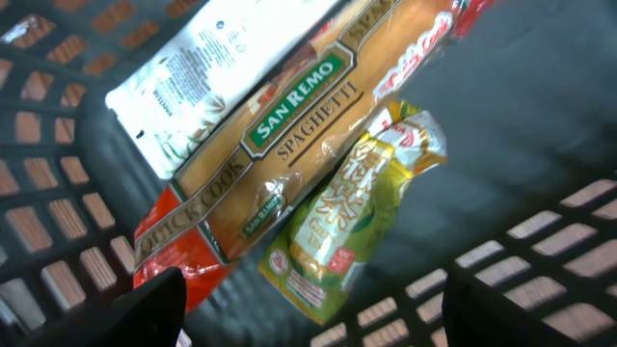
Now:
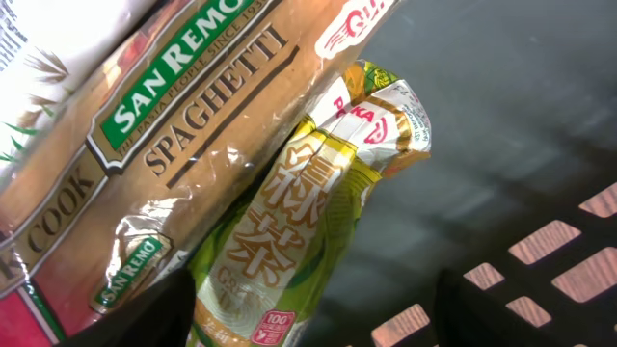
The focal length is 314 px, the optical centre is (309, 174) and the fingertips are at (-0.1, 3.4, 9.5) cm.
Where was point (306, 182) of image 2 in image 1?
[365, 166]
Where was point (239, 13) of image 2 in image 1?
[330, 75]
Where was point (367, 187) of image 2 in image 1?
[404, 182]
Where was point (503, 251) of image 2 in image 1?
[503, 232]
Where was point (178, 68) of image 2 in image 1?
[296, 104]
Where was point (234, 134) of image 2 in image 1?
[327, 138]
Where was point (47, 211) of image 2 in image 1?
[214, 183]
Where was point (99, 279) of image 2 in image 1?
[245, 218]
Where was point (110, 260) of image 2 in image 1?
[252, 208]
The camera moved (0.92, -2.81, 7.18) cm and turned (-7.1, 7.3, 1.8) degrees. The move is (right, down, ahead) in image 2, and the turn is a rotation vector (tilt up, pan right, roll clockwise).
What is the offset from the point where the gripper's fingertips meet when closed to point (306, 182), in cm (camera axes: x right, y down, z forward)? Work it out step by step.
Match in image 1: (365, 166)
Lens distortion: small
Corrected for the turn = (365, 166) rotated by (7.1, -7.3, -1.8) degrees = (324, 126)
Parallax in y = 126 - 182 = -56 px
Pixels from centre = 126 - 174 = -48 px
Depth = (focal length · move down - pixels from centre · move ahead) / parallax = (314 · (-2.81) - (-48) · 7.18) / (-56) = (-882.34 - (-344.64)) / (-56) = -537.7 / (-56) = 9.6 cm
Right of the camera = (x - centre x) · depth / focal length = (306 - 309) · 9.6 / 314 = -0.1 cm
Down from the camera = (y - centre y) · depth / focal length = (182 - 174) · 9.6 / 314 = 0.2 cm
Offset = (right, down, depth) - fingertips = (-0.1, 0.2, 9.6) - (-0.1, 3.4, 9.5) = (0.0, -3.2, 0.1) cm
Between the fingers? no
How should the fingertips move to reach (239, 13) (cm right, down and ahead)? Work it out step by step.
Match in image 1: (330, 75)
Lens distortion: small
Corrected for the turn = (330, 75) rotated by (7.1, -7.3, -1.8) degrees = (286, 30)
Parallax in x = 286 - 239 = 47 px
Pixels from centre = 286 - 309 = -23 px
Depth = (focal length · move right - pixels from centre · move ahead) / parallax = (314 · 0.92 - (-23) · 7.18) / 47 = (288.88 - (-165.14)) / 47 = 454.02 / 47 = 9.7 cm
Right of the camera = (x - centre x) · depth / focal length = (239 - 309) · 9.7 / 314 = -2.2 cm
Down from the camera = (y - centre y) · depth / focal length = (13 - 174) · 9.7 / 314 = -5.0 cm
Offset = (right, down, depth) - fingertips = (-2.2, -5.0, 9.7) - (-0.1, 3.4, 9.5) = (-2.1, -8.4, 0.2) cm
Between the fingers? no
